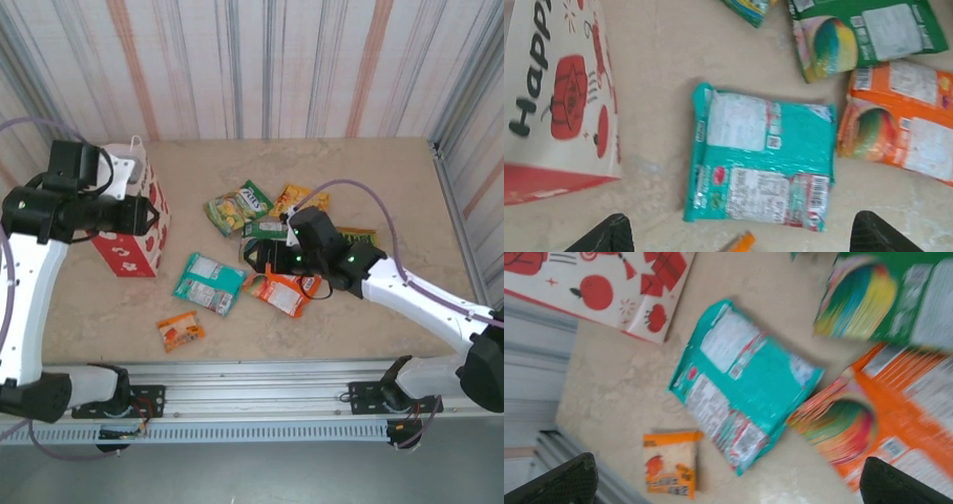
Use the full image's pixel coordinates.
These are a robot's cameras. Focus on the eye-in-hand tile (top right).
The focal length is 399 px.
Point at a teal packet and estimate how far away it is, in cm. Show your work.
Location: (761, 156)
Edges: (692, 152), (834, 162)
Span in the image = √((834 − 692)² + (162 − 152)²) = 142 px
Actual span ≈ 14.4 cm
Distance = focal length × actual span ÷ span in the image = 399 × 14.4 ÷ 142 = 40.5 cm
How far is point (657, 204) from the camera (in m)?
0.389
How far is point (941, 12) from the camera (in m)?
0.498
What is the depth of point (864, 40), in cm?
43.5
